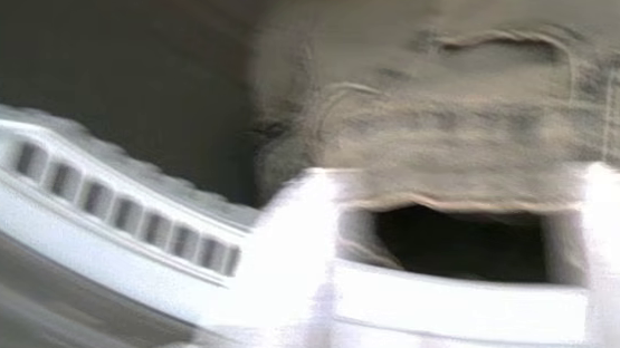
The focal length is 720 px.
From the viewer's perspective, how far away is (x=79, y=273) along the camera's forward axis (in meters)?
0.218

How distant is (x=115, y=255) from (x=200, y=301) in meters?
0.028

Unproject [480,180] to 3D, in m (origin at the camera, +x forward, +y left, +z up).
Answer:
(0.220, -0.053, -0.002)

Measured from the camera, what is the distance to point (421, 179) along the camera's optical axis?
225mm

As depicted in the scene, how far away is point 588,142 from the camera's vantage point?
0.214 metres

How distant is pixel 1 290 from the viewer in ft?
0.708

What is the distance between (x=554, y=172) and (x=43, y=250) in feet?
0.495

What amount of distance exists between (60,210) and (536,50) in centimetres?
16.2

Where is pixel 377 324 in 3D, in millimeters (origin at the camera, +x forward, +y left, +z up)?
(232, -22, -49)

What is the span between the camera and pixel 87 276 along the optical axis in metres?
0.218

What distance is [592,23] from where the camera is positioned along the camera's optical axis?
0.782 ft

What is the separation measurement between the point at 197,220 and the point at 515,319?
10.8 cm

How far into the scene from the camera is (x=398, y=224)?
25.2 cm

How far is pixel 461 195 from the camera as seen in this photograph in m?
0.220

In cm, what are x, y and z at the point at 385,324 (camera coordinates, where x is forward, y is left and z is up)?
(23.1, -2.5, -4.9)

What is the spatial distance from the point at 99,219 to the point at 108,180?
0.047 feet

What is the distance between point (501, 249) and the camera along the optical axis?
0.245 metres

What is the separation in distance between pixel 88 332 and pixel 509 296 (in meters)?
0.131
